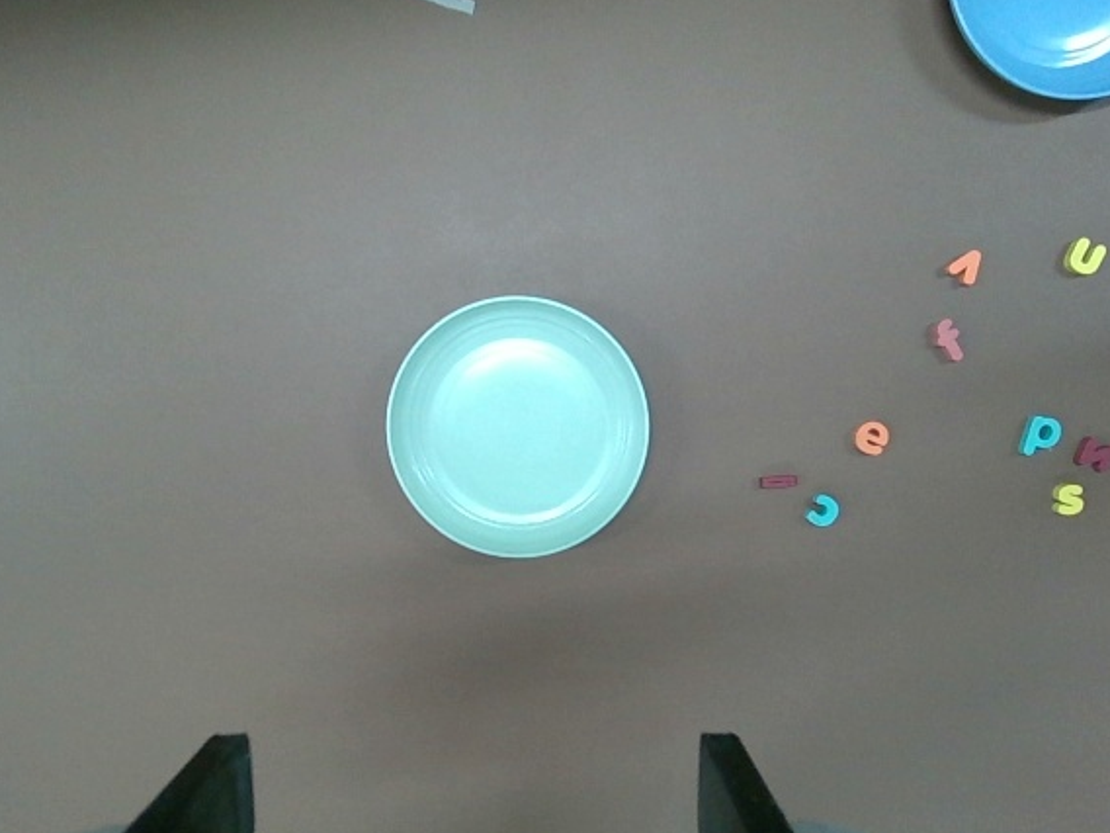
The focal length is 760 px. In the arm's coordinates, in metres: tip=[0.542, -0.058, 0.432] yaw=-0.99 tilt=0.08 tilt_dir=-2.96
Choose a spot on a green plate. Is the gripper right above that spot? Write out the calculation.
Green plate: pixel (516, 421)
Going straight down, the gripper lands at: (530, 454)
Offset right in the picture ≈ -0.010 m
Offset up in the picture ≈ 0.025 m
Picture right, in the arm's axes = (cos(yaw), sin(yaw)) = (cos(-0.99), sin(-0.99)) = (0.549, -0.836)
Picture up, in the arm's axes = (-sin(yaw), cos(yaw)) = (0.836, 0.549)
Move = offset right × picture right + offset up × picture up = -0.010 × (0.549, -0.836) + 0.025 × (0.836, 0.549) = (0.015, 0.022) m
New position = tip + move = (0.542, -0.058) + (0.015, 0.022) = (0.557, -0.036) m
Distance to move = √(0.015² + 0.022²) = 0.027 m
Lined up (within 0.02 m)? 0.027 ≥ 0.02, so no
